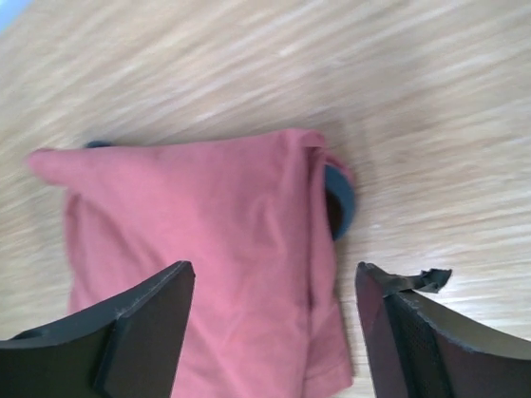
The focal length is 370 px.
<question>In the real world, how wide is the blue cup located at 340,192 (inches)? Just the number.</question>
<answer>0.7</answer>
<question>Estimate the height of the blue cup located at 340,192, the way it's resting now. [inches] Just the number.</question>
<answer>0.7</answer>
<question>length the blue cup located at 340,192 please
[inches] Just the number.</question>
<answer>1.6</answer>
